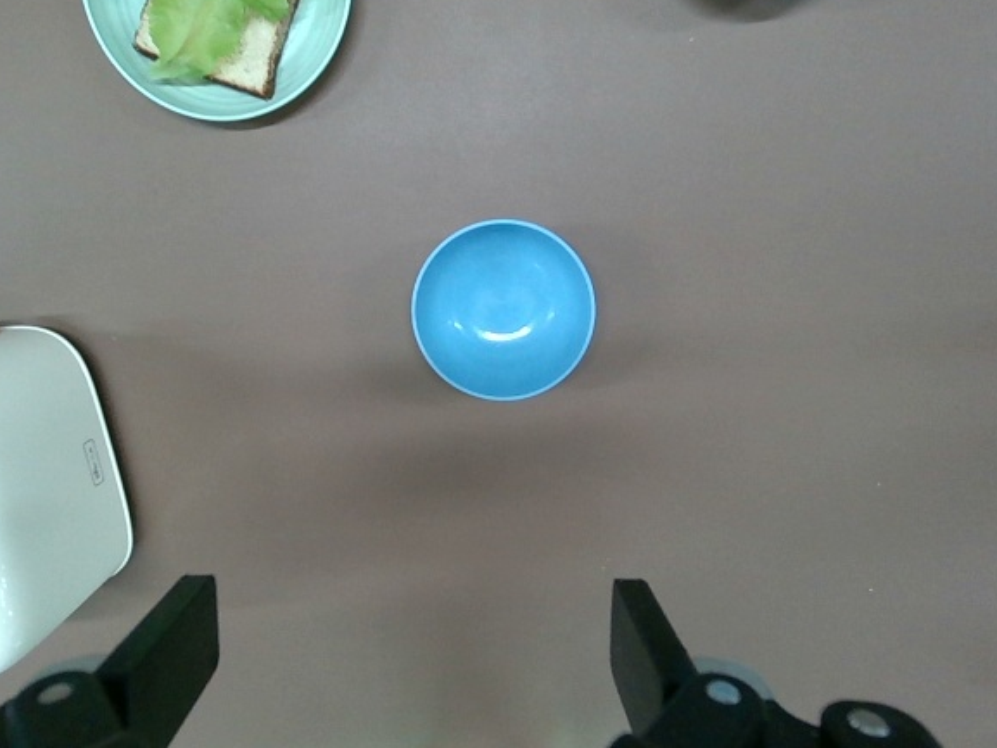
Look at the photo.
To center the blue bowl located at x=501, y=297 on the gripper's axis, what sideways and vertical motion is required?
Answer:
right: 0.043 meters / up: 0.064 meters
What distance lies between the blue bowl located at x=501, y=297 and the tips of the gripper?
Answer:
0.378 meters
